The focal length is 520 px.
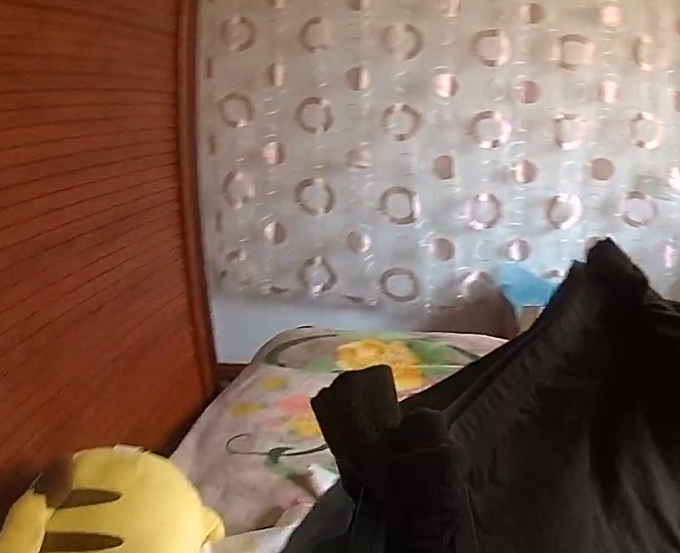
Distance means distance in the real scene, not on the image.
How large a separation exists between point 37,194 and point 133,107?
285 mm

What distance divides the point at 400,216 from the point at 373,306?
0.367m

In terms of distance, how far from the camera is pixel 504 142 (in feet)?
5.865

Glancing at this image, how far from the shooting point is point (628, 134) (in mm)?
1678

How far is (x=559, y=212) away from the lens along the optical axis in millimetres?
1821

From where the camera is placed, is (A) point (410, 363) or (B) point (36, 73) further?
(A) point (410, 363)

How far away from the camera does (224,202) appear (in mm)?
2036

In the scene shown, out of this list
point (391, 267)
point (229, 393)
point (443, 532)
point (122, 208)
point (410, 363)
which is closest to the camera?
point (443, 532)

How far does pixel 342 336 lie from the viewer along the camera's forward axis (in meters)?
1.317

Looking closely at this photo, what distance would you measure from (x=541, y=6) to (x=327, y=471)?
5.691 feet

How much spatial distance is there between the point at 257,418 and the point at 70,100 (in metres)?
0.632

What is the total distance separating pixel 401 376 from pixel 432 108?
3.591 ft

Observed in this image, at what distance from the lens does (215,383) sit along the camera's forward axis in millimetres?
1187

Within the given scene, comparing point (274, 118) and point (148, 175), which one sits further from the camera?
point (274, 118)

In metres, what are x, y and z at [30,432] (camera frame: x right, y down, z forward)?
(-0.412, 0.177, 0.573)

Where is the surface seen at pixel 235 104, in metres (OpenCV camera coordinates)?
(-0.415, -0.675, 1.932)

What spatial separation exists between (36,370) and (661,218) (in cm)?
199.6

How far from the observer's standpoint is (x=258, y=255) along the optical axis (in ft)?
6.783

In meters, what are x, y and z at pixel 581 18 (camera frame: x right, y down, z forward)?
(0.825, -0.995, 1.608)

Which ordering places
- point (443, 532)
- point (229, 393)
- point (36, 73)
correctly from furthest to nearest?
1. point (229, 393)
2. point (36, 73)
3. point (443, 532)

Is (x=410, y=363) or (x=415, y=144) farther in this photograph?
(x=415, y=144)

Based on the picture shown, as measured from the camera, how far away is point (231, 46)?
187.8cm

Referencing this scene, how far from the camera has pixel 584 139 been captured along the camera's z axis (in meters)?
1.727
